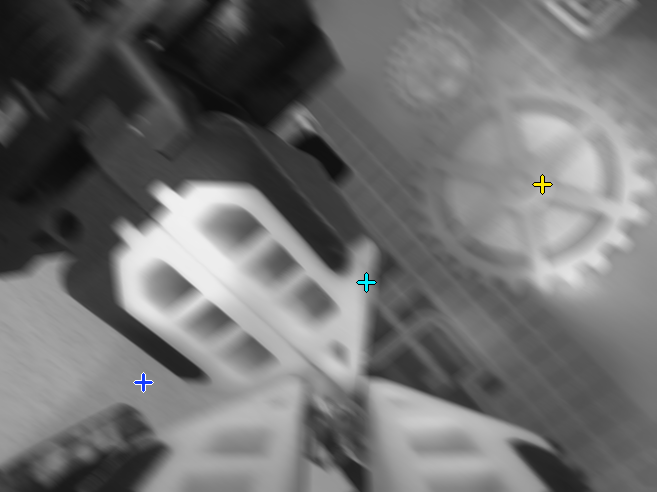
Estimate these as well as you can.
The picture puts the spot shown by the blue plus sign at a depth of 49 centimeters.
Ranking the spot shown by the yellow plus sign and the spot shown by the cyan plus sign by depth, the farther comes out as the spot shown by the yellow plus sign.
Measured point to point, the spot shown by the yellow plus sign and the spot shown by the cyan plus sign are 53 centimeters apart.
